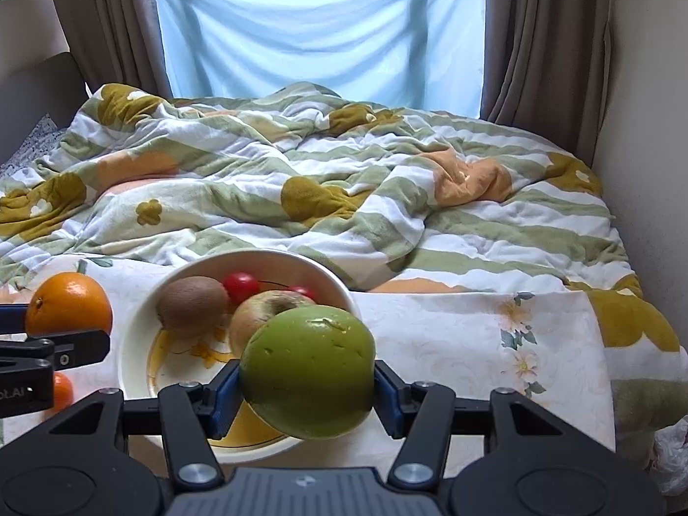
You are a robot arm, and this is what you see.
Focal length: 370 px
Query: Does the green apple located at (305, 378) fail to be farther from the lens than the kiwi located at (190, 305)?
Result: yes
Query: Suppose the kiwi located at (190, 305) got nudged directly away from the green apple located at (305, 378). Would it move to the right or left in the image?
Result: left
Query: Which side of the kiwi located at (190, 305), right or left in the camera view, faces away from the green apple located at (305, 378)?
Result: left
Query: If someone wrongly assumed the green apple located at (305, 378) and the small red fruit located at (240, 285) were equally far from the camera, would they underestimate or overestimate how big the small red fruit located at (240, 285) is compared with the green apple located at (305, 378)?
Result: underestimate
